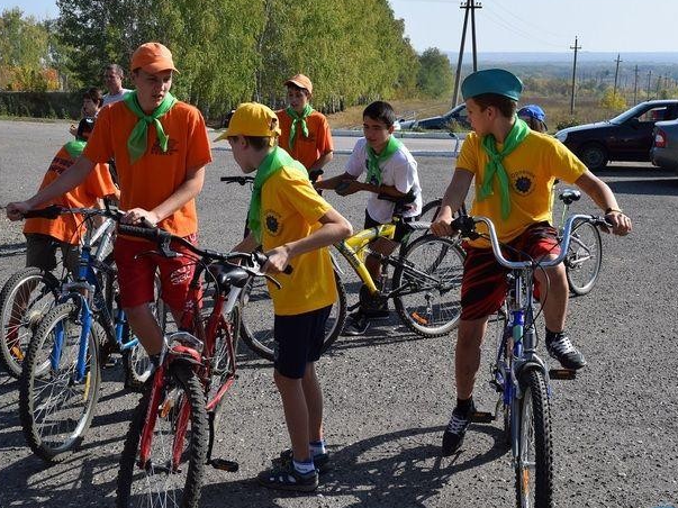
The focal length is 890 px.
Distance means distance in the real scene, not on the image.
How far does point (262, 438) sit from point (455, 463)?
1.10 metres

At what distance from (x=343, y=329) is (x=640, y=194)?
10549 mm

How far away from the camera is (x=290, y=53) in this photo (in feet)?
184

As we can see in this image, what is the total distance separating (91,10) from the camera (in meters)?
51.8

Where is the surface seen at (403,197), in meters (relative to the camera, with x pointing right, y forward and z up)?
(0.51, 7.18, 0.45)

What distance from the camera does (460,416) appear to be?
491cm

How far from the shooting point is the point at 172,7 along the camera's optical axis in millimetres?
50704

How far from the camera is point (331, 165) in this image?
20398 millimetres

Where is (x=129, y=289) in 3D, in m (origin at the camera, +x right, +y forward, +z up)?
(-1.10, 4.68, -0.19)

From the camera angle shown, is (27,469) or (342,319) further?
(342,319)

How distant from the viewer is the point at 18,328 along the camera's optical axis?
19.0 feet

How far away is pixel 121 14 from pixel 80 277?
162 feet

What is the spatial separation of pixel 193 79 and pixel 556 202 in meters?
41.9

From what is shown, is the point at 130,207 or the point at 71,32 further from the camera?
the point at 71,32

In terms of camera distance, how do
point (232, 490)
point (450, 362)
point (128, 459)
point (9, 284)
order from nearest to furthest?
point (128, 459) → point (232, 490) → point (9, 284) → point (450, 362)

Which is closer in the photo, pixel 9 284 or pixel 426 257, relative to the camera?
pixel 9 284

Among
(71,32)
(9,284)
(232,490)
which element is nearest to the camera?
(232,490)

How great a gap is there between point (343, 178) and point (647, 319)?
9.52ft

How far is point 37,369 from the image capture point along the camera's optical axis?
15.1 ft

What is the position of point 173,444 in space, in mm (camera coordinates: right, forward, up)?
(-714, 3849, -823)

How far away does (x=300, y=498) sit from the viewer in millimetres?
4413

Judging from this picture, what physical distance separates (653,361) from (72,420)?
13.6 ft

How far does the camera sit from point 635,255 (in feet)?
34.5
